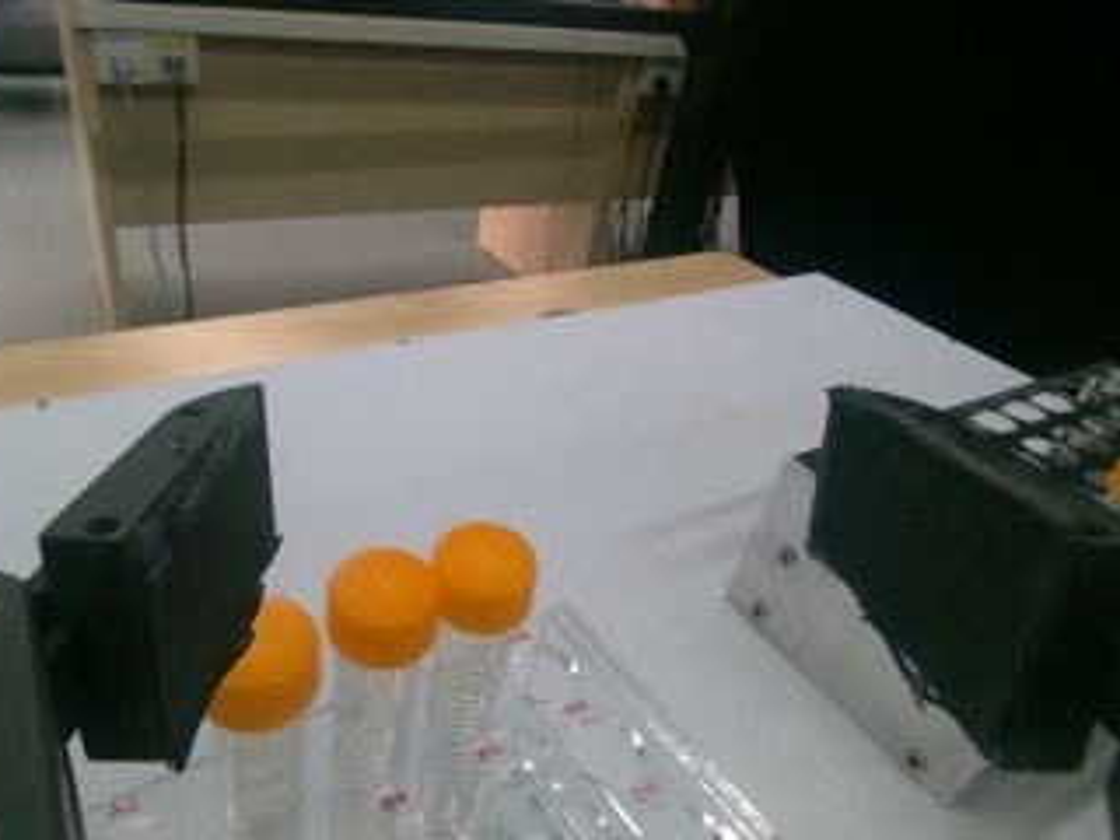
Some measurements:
Q: Check whether the width of the smooth orange screw cap near (484, 551) is under 3.5 cm.
A: yes
Q: How far is the smooth orange screw cap near (484, 551) from me, looking through this camera? Tell me briefly.
A: Around 14.7 cm.
